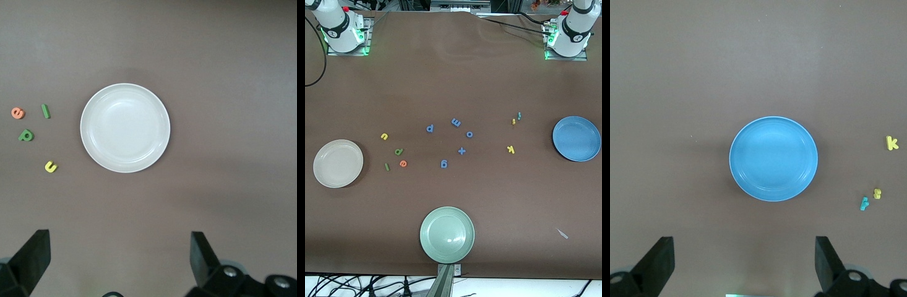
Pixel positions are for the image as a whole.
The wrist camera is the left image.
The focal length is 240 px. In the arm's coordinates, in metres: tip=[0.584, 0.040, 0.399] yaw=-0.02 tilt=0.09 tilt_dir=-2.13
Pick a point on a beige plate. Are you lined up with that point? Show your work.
Beige plate: at (125, 127)
Going straight down, the gripper lands at: (139, 142)
Error right in the image ≈ -0.032 m
Error up in the image ≈ 0.034 m
Image right, in the arm's axes = (cos(yaw), sin(yaw)) = (cos(-0.02), sin(-0.02)) = (1.000, -0.020)
Image up, in the arm's axes = (-sin(yaw), cos(yaw)) = (0.020, 1.000)
Move = error right × image right + error up × image up = -0.032 × (1.000, -0.020) + 0.034 × (0.020, 1.000) = (-0.031, 0.035) m
Goal = tip + move = (0.584, 0.040) + (-0.031, 0.035) = (0.553, 0.075) m
Distance to move = √((-0.031)² + 0.035²) = 0.047 m
Lined up (within 0.02 m)? 0.047 ≥ 0.02, so no
